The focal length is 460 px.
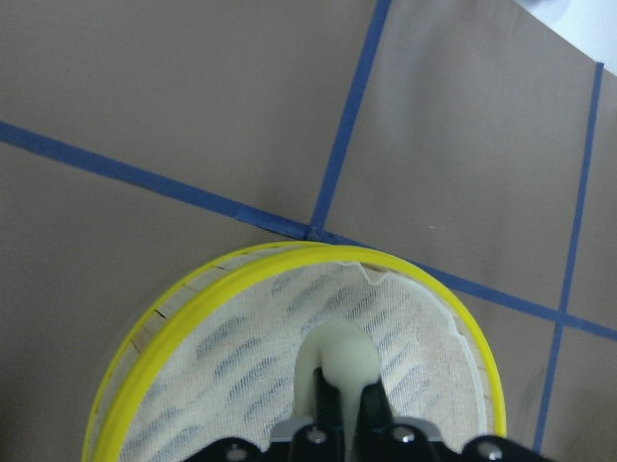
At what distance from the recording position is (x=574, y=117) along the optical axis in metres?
0.400

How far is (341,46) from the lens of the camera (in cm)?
29.9

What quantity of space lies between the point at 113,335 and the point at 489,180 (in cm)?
28.2

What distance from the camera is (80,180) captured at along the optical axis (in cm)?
23.2

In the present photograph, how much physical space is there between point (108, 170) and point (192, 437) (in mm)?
140

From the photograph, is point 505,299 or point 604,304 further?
point 604,304

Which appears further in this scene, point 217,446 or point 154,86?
point 154,86

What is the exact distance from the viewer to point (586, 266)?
1.318 feet

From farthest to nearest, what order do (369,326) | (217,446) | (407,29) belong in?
(407,29)
(369,326)
(217,446)

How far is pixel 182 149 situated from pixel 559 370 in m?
0.348

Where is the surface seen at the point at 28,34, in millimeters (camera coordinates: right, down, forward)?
(-137, -96, 223)

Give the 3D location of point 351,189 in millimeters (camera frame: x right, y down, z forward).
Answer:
(28, -27, 299)

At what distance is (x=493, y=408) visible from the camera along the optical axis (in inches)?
10.36

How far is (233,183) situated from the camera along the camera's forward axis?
26.6 centimetres

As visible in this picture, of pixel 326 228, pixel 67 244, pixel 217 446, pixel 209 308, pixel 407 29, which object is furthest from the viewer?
pixel 407 29

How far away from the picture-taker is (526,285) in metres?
0.368

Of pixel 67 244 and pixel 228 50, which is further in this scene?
pixel 228 50

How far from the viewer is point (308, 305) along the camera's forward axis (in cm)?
24.0

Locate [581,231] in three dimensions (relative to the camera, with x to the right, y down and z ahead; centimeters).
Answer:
(23.9, 0.0, 40.0)

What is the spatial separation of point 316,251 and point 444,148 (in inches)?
6.45

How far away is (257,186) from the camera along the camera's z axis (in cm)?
27.1

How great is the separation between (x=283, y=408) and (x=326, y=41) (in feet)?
0.733

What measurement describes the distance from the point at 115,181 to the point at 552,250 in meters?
0.338
